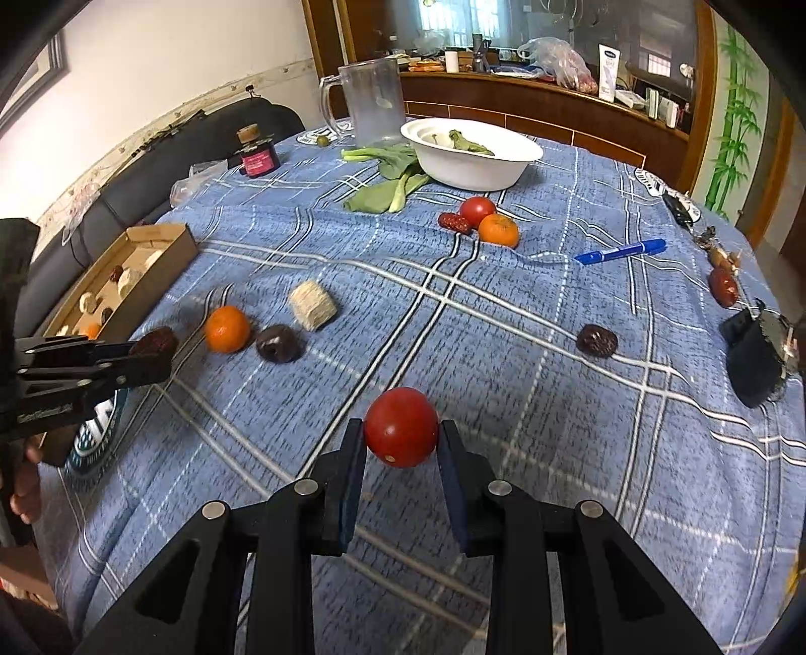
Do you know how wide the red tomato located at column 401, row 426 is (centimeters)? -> ~2.8 cm
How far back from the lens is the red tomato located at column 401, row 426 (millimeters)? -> ~107 mm
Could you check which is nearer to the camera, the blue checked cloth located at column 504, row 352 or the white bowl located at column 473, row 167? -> the blue checked cloth
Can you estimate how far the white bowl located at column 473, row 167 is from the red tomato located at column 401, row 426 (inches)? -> ~9.7 in
